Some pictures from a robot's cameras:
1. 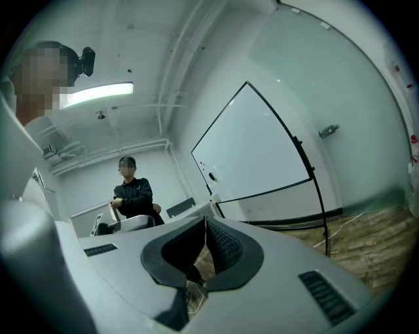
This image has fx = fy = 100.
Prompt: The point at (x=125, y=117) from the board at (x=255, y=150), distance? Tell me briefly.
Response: Roughly 317.0 cm in a straight line.

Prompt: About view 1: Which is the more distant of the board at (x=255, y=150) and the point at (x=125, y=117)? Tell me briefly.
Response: the point at (x=125, y=117)

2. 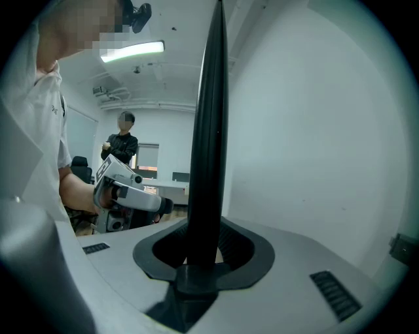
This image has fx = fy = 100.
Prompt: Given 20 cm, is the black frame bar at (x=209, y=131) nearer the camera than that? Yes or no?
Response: Yes.

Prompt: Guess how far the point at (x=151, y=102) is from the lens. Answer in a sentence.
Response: That's 216.9 cm.

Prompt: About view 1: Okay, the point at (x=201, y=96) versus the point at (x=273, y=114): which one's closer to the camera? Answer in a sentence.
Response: The point at (x=273, y=114) is in front.

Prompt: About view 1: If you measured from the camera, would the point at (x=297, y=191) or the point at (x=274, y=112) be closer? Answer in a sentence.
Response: That's the point at (x=274, y=112).

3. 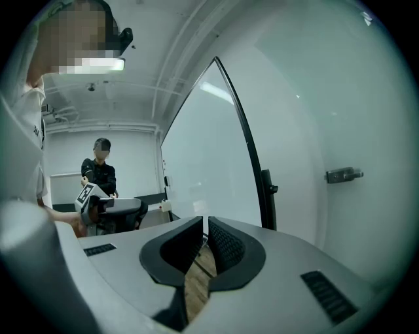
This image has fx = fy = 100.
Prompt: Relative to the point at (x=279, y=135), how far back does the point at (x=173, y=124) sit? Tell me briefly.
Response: About 18.6 cm further away.

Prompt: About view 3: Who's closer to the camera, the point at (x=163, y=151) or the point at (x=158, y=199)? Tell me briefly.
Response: The point at (x=163, y=151), by the look of it.

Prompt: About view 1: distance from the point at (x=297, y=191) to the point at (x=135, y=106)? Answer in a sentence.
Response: The distance is about 307.8 cm.

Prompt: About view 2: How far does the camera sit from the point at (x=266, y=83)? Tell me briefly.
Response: About 73.1 cm from the camera.

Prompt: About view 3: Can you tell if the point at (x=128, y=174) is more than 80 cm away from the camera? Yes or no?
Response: Yes.

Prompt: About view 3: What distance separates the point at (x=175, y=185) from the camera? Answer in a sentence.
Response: The depth is 85.7 cm.

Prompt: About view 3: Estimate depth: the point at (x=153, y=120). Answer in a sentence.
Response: Its depth is about 257.8 cm.

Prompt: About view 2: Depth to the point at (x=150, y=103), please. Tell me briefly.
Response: 218.0 cm from the camera.

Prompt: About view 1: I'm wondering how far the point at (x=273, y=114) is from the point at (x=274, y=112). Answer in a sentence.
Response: It comes to 2.0 cm.

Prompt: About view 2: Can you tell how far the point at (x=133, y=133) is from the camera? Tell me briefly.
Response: Roughly 243.5 cm from the viewpoint.

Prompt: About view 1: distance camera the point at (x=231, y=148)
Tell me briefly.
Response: Depth: 96.1 cm.

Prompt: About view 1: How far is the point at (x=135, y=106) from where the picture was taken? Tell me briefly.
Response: 153.6 cm or so.

